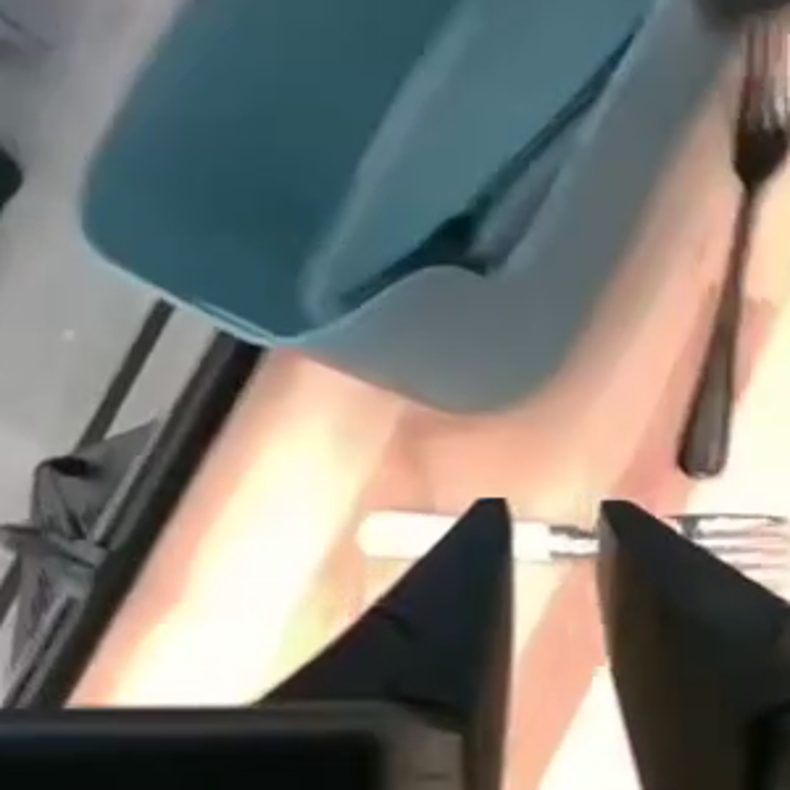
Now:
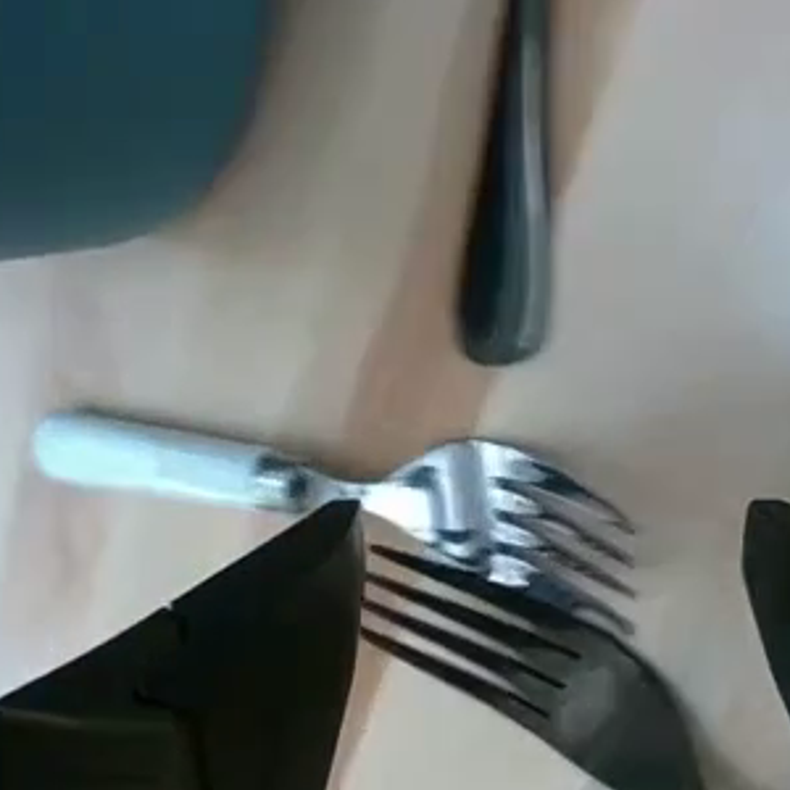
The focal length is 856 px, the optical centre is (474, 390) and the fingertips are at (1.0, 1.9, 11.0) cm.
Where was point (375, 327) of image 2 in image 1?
[626, 463]
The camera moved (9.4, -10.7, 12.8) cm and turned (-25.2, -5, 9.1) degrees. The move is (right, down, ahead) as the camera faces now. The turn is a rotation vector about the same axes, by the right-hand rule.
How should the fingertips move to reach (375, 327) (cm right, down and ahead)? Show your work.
Same point in image 1: (626, 463)
Lens distortion: small
Without the rotation = (626, 463) rotated by (25.2, 5, -9.1) degrees = (697, 37)
Parallax in x = 697 - 375 = 322 px
Pixels from centre = 697 - 474 = 223 px
Depth = (focal length × move right - pixels from centre × move ahead) / parallax = (856 × 9.4 - 223 × 12.8) / 322 = (8046.4 - 2854.4) / 322 = 5192 / 322 = 16.1 cm
Right of the camera = (x - centre x) × depth / focal length = (375 - 474) × 16.1 / 856 = -1.9 cm
Down from the camera = (y - centre y) × depth / focal length = (327 - 390) × 16.1 / 856 = -1.2 cm
From the fingertips = (right, down, depth) - fingertips = (-1.9, -1.2, 16.1) - (1.0, 1.9, 11.0) = (-2.9, -3.1, 5.1) cm
Between the fingers? no
